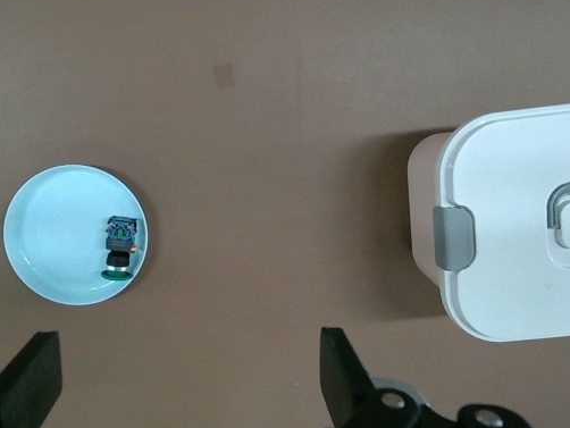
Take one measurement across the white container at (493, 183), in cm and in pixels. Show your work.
Real size ≈ 23.0 cm
Opposite edges: (494, 114), (494, 341)
Size in pixels = 341 - 114 = 227 px
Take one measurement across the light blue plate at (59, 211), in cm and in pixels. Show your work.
Real size ≈ 18.3 cm
Opposite edges: (75, 165), (75, 304)
Size in pixels = 304 - 165 = 139 px
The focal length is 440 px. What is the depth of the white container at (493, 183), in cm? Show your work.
Distance = focal length · real size / size in pixels = 440 · 23.0 / 227 = 44.6 cm
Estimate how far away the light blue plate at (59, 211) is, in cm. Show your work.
Distance = focal length · real size / size in pixels = 440 · 18.3 / 139 = 57.9 cm
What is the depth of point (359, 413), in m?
0.100
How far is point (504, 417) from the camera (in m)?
0.093
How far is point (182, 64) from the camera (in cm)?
56.1
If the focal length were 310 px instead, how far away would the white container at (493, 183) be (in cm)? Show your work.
Distance = focal length · real size / size in pixels = 310 · 23.0 / 227 = 31.4 cm
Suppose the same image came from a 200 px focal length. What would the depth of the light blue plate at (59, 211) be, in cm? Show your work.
Distance = focal length · real size / size in pixels = 200 · 18.3 / 139 = 26.3 cm
